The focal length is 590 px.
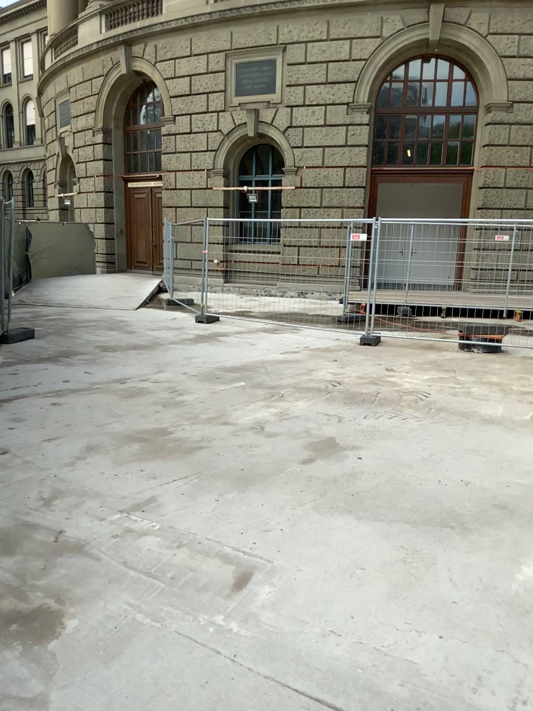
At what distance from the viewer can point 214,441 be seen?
435 cm

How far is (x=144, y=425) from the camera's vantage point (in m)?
4.67

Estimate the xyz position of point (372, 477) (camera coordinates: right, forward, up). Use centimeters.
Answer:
(67, 377, -80)

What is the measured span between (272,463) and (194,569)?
141 centimetres

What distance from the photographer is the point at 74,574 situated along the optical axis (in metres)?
2.53

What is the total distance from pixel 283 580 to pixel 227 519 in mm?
635

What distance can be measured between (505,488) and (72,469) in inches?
107

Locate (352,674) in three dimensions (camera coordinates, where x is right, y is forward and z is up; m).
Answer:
(0.29, 2.00, -1.09)

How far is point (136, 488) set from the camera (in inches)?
136

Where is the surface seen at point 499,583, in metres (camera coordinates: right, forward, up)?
(1.03, 2.61, -1.02)

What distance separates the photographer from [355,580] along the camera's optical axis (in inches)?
101

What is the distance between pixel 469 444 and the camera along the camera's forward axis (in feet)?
14.8

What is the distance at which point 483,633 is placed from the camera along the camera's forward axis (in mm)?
2260

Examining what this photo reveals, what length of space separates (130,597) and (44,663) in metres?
0.43

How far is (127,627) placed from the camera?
86.2 inches

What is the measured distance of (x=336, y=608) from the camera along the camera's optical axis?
7.75ft

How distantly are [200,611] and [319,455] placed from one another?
6.47ft
